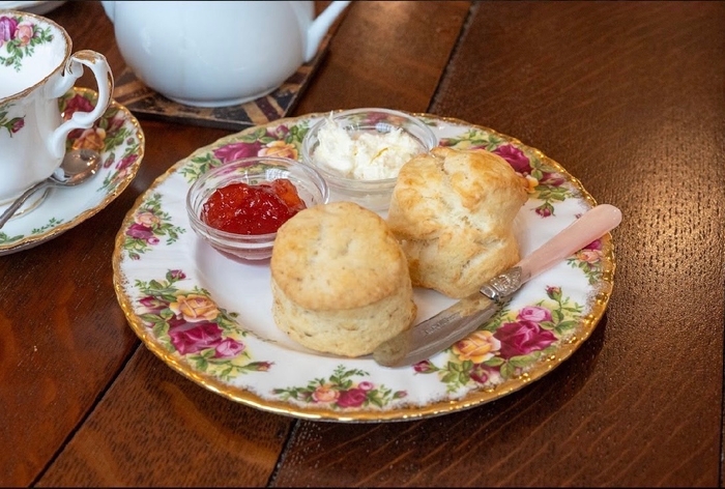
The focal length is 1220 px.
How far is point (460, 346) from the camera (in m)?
0.48
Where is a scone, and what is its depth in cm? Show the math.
Pixel: (340, 280)
Edges: (306, 209), (373, 349)
Span in pixels = √((373 − 306)² + (349 − 209)²) = 155 px
Real span ≈ 6.1 cm
Distance from the camera = focal length × real span ÷ span in pixels = 1220 × 6.1 ÷ 155 = 48.0 cm
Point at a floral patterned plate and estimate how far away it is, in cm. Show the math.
Pixel: (328, 387)
Edges: (117, 292), (606, 305)
Span in pixels = √((606 − 117)² + (305 − 292)²) = 489 px
Real span ≈ 20.0 cm
Distance from the camera = focal length × real span ÷ span in pixels = 1220 × 20.0 ÷ 489 = 49.9 cm
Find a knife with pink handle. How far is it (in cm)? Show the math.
Pixel: (493, 293)
Edges: (385, 366), (617, 208)
Span in pixels = √((617 − 385)² + (366 − 208)²) = 281 px
Real span ≈ 11.7 cm
Distance from the camera = focal length × real span ÷ span in pixels = 1220 × 11.7 ÷ 281 = 50.8 cm
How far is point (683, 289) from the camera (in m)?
0.53
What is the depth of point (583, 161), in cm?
62.1
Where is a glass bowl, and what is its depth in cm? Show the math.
Pixel: (251, 177)
Edges: (192, 228), (314, 169)
Span in pixels = √((314 − 192)² + (228 − 169)²) = 136 px
Real span ≈ 6.5 cm
Distance from the camera = focal length × real span ÷ span in pixels = 1220 × 6.5 ÷ 136 = 58.3 cm
